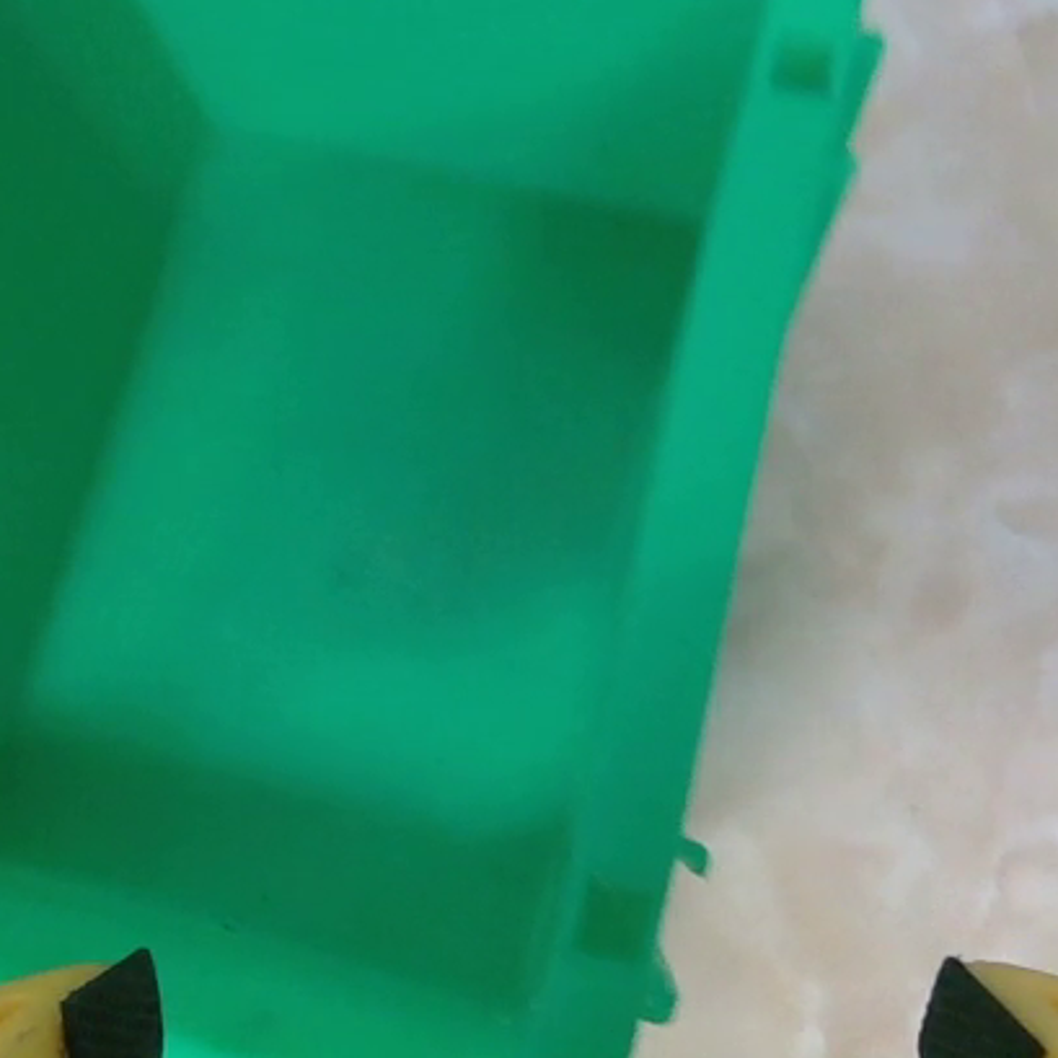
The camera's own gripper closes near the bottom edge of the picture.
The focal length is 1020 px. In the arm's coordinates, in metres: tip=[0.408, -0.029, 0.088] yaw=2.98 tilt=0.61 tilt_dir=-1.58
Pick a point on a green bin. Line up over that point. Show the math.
Green bin: at (234, 397)
Going straight down, the gripper lands at: (540, 1008)
Gap right in the image ~ -0.064 m
Gap up in the image ~ 0.092 m
Image right, in the arm's axes = (cos(yaw), sin(yaw)) = (cos(2.98), sin(2.98)) = (-0.987, 0.161)
Image up, in the arm's axes = (-sin(yaw), cos(yaw)) = (-0.161, -0.987)
Move = gap right * image right + gap up * image up = -0.064 * (-0.987, 0.161) + 0.092 * (-0.161, -0.987) = (0.048, -0.101) m
Goal = tip + move = (0.408, -0.029) + (0.048, -0.101) = (0.456, -0.130) m
Distance to move = sqrt(0.048**2 + (-0.101)**2) = 0.112 m
Lined up before the move (within 0.02 m)? 0.112 >= 0.02, so no
